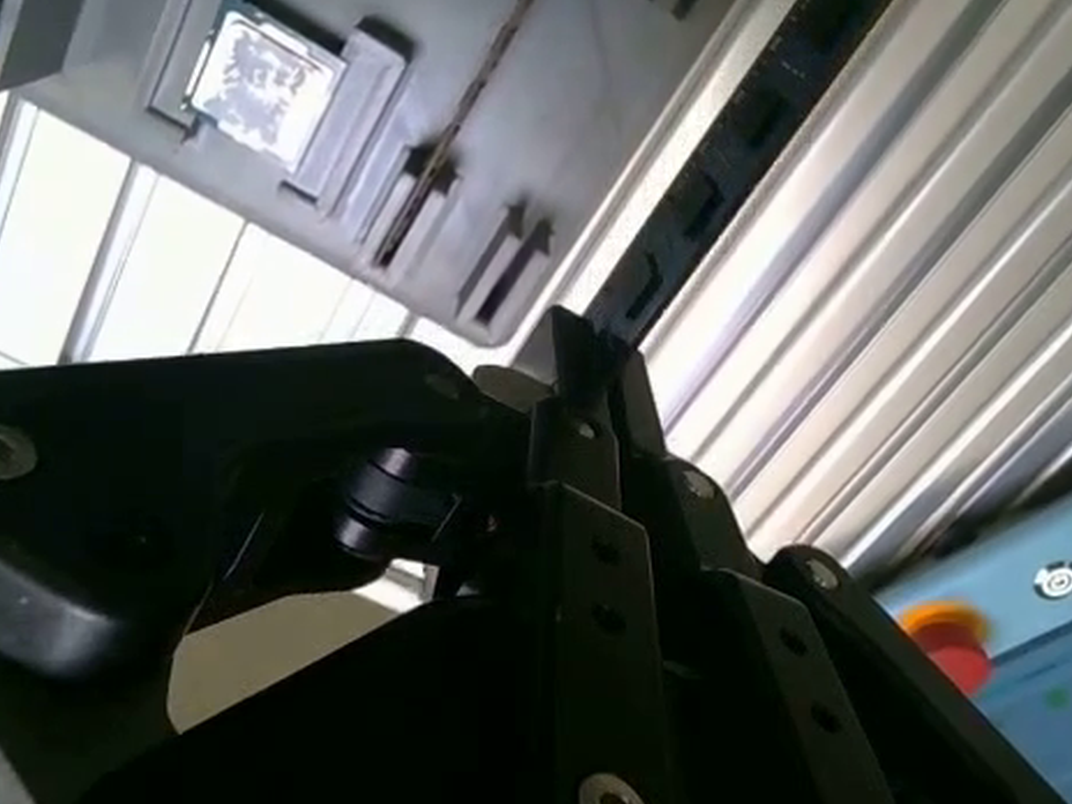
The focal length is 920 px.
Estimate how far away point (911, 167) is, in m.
0.29
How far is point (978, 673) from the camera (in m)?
0.33
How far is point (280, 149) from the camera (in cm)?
27.1
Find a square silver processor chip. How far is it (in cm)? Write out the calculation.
Position in the image: (262, 79)
Opposite edges: (203, 54), (323, 114)
Span in the image = sqrt((323 - 203)^2 + (114 - 54)^2) = 134 px
Real span: about 3.7 cm
Depth = focal length * real span / span in the image = 920 * 3.7 / 134 = 25.4 cm
